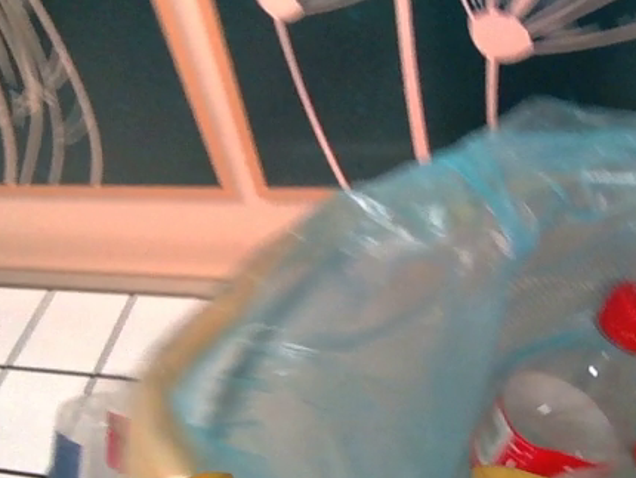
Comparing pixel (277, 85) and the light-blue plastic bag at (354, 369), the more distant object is pixel (277, 85).
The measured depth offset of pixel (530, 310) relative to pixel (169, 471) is 12.1 cm.
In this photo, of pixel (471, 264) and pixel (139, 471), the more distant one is pixel (471, 264).
